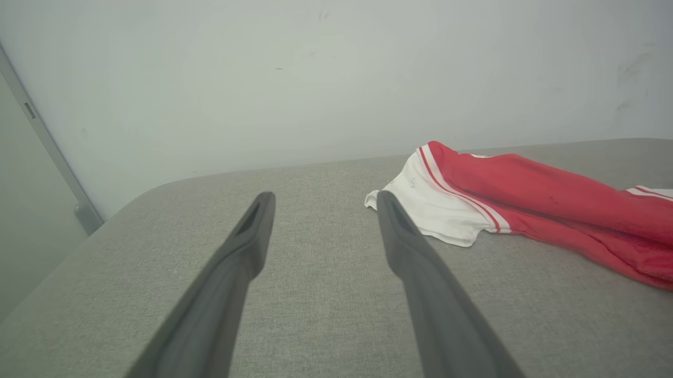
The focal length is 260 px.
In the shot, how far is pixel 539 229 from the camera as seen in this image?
0.253 metres

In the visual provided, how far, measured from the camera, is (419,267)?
70mm

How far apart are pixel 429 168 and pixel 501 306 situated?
7.44 inches

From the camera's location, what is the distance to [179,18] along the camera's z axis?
0.516 metres

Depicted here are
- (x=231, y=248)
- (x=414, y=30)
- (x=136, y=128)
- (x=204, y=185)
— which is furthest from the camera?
(x=136, y=128)

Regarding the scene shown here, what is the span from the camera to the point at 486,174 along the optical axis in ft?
1.005

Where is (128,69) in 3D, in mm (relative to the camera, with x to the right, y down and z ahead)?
(-457, -247, 558)

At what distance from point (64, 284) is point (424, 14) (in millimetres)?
727

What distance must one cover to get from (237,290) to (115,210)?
0.921m

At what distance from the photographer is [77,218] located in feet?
2.263

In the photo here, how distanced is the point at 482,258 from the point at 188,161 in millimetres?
686

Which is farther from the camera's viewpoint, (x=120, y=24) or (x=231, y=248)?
(x=120, y=24)

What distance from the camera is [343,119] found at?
62.6cm

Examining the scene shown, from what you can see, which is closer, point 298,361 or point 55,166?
point 298,361

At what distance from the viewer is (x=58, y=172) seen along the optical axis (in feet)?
2.092

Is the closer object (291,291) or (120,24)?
(291,291)

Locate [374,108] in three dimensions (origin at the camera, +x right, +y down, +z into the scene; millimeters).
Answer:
(96, -171, 615)

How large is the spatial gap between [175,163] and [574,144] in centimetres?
89.7

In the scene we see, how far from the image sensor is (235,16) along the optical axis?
519 mm

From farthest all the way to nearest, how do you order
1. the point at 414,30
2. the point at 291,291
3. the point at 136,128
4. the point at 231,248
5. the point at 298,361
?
the point at 136,128 → the point at 414,30 → the point at 291,291 → the point at 298,361 → the point at 231,248

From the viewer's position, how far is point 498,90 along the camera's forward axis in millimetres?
601

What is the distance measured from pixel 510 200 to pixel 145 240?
447mm

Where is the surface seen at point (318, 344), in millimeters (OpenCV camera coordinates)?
(-12, 128, 197)
